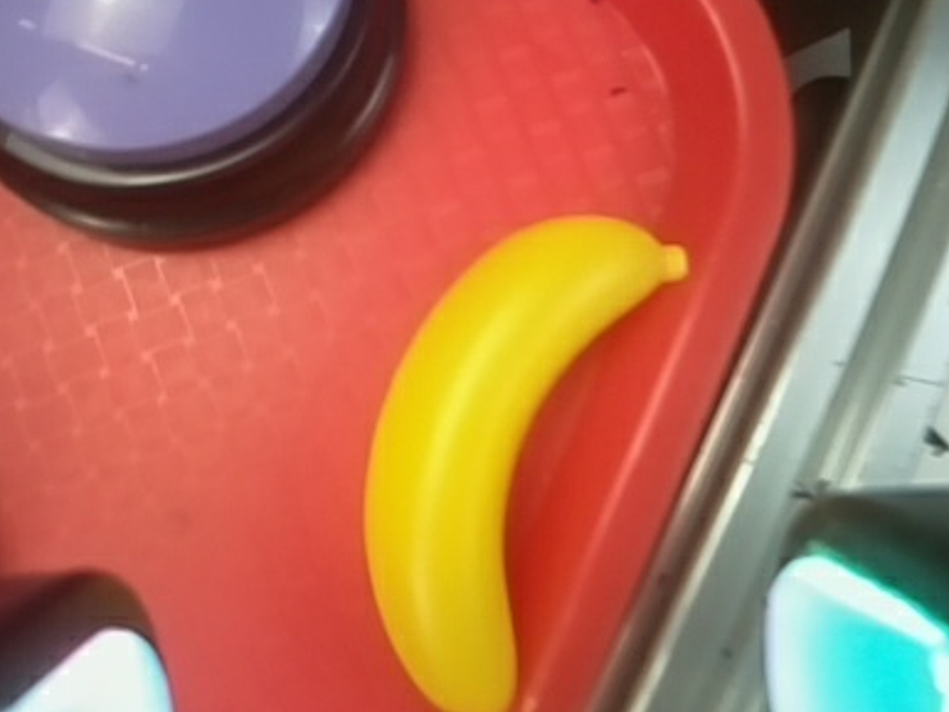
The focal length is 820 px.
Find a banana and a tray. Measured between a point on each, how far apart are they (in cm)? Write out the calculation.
Banana: pixel (476, 469), depth: about 13.1 cm
Tray: pixel (228, 395), depth: about 14.9 cm
Offset across the image: about 4.7 cm
Depth offset = 14.9 - 13.1 = 1.8 cm
Straight-line distance = sqrt(offset across the image^2 + depth offset^2) = sqrt(4.7^2 + 1.8^2) = 5.0 cm
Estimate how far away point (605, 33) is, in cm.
16.3
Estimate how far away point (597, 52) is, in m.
0.162
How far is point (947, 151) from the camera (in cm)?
15.2
